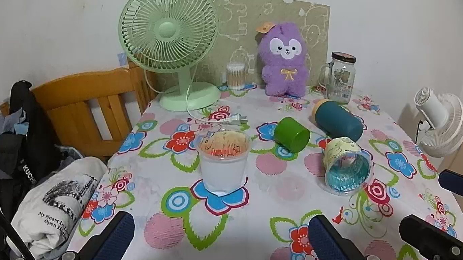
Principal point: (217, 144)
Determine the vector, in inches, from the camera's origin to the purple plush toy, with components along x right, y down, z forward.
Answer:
(6.7, -9.9, 19.7)
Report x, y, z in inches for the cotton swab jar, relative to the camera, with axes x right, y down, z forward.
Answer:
(1.8, -9.1, 23.0)
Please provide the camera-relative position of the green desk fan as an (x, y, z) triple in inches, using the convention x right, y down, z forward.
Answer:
(-4.1, -9.0, 14.9)
